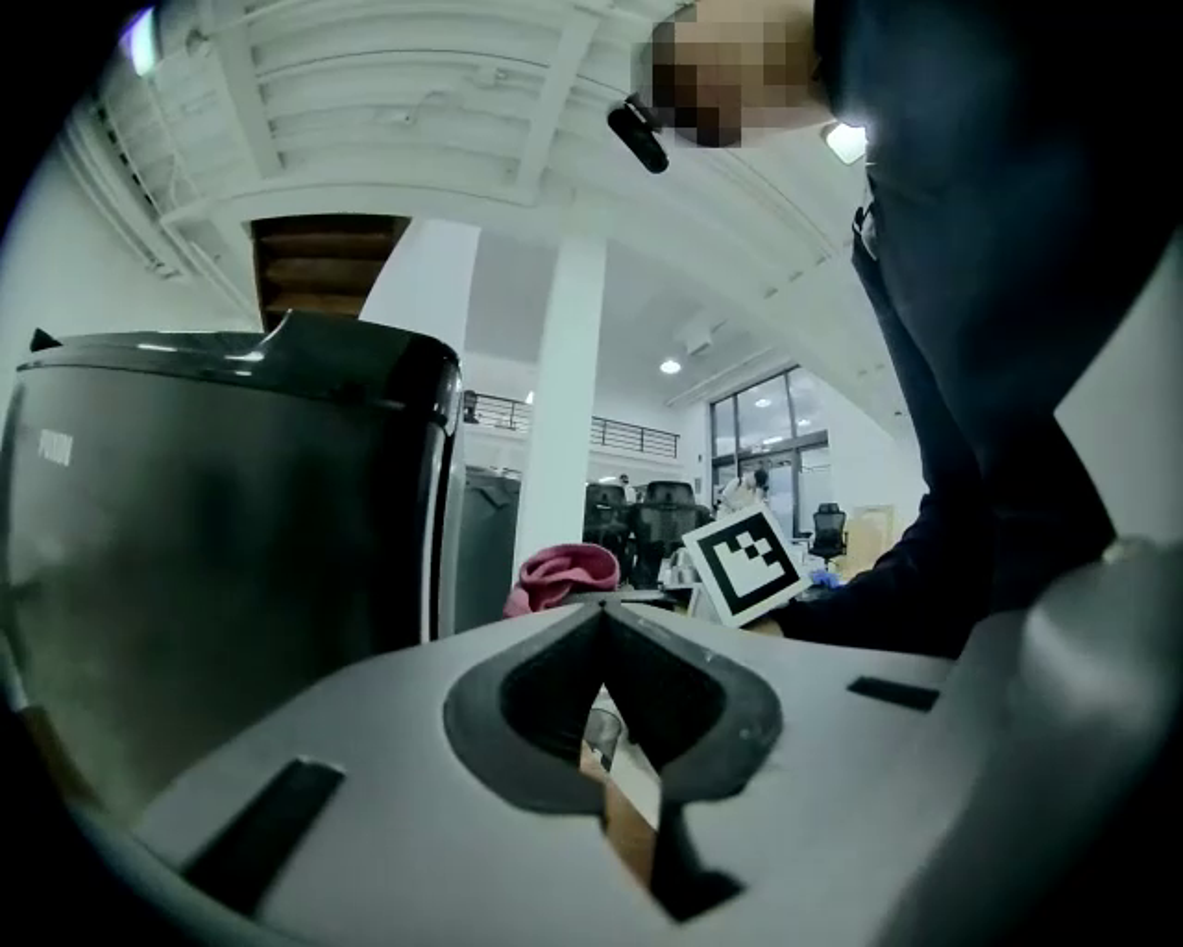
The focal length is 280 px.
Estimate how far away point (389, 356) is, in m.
0.080
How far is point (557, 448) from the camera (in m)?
0.995
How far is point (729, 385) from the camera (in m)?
6.668
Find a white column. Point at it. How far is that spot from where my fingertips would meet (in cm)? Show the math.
Where the fingertips would meet: pixel (616, 592), depth ≈ 11.0 cm
White column: pixel (548, 515), depth ≈ 95.1 cm
Ahead = object depth - fingertip depth = 95.1 - 11.0 = 84.1 cm
Right of the fingertips ≈ -17.9 cm
Down from the fingertips ≈ 12.4 cm
Total distance = sqrt(ahead^2 + right^2 + down^2) = sqrt(84.1^2 + (-17.9)^2 + 12.4^2) = 86.9 cm
